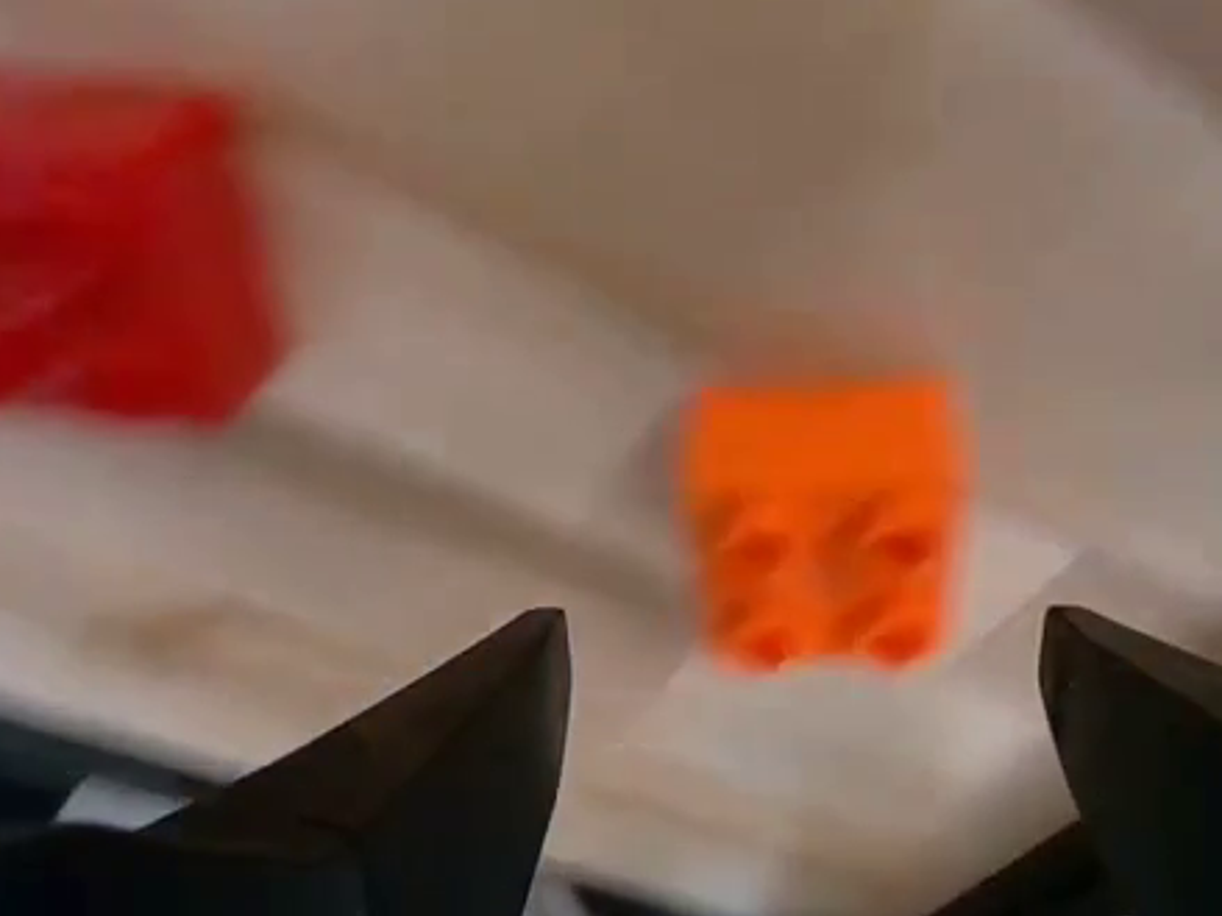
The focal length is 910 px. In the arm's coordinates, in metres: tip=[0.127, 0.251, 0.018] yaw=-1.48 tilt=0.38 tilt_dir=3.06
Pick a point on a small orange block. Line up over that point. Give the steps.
Small orange block: at (822, 516)
Where the gripper would land: (816, 587)
Error right in the image ~ 0.000 m
Error up in the image ~ 0.011 m
Image right, in the arm's axes = (cos(yaw), sin(yaw)) = (cos(-1.48), sin(-1.48)) = (0.091, -0.996)
Image up, in the arm's axes = (-sin(yaw), cos(yaw)) = (0.996, 0.091)
Move = error right * image right + error up * image up = 0.000 * (0.091, -0.996) + 0.011 * (0.996, 0.091) = (0.011, 0.001) m
Target = tip + move = (0.127, 0.251) + (0.011, 0.001) = (0.138, 0.252) m
Distance to move = sqrt(0.011**2 + 0.001**2) = 0.011 m
Lined up before moving (within 0.02 m)? 0.011 < 0.02, so yes
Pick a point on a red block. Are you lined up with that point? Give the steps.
Red block: at (59, 243)
Where the gripper would land: (816, 587)
Error right in the image ~ -0.078 m
Error up in the image ~ 0.046 m
Image right, in the arm's axes = (cos(yaw), sin(yaw)) = (cos(-1.48), sin(-1.48)) = (0.091, -0.996)
Image up, in the arm's axes = (-sin(yaw), cos(yaw)) = (0.996, 0.091)
Move = error right * image right + error up * image up = -0.078 * (0.091, -0.996) + 0.046 * (0.996, 0.091) = (0.039, 0.082) m
Target = tip + move = (0.127, 0.251) + (0.039, 0.082) = (0.166, 0.333) m
Distance to move = sqrt(0.039**2 + 0.082**2) = 0.091 m
Lined up (within 0.02 m)? 0.091 >= 0.02, so no
